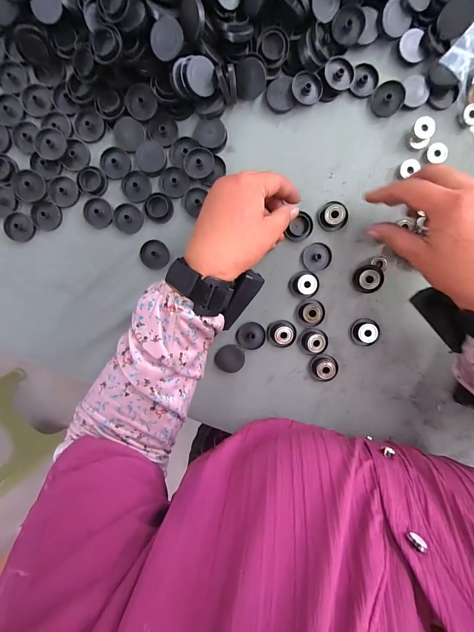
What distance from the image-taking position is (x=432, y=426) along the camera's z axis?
343mm

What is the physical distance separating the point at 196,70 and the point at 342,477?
39.6 centimetres

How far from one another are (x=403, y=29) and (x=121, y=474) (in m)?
0.517

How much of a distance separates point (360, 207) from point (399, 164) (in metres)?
0.062

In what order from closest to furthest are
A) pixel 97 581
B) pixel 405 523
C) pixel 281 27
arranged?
1. pixel 97 581
2. pixel 405 523
3. pixel 281 27

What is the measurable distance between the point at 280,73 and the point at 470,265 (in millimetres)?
277

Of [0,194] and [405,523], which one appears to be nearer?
[405,523]

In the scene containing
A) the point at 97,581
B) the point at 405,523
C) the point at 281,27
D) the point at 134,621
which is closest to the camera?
the point at 134,621

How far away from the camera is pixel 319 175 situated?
0.317m

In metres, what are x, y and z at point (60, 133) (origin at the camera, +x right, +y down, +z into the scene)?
(-0.194, -0.202, 0.303)

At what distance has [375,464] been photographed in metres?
0.237

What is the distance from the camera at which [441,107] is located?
0.307 m

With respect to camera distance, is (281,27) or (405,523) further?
(281,27)

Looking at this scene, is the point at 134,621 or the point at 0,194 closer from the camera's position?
the point at 134,621

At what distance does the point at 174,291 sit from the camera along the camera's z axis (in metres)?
0.243

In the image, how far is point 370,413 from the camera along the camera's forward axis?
0.344 m

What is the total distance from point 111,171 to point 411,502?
0.417m

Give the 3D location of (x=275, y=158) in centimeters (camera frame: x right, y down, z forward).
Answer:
(4.4, -17.8, 31.3)

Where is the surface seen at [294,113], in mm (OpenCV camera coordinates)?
(64, -224, 306)

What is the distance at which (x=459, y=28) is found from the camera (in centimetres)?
28.6

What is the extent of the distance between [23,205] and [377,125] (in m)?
0.411

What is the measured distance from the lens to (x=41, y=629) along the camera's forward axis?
133mm

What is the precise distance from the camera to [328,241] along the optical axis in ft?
1.061
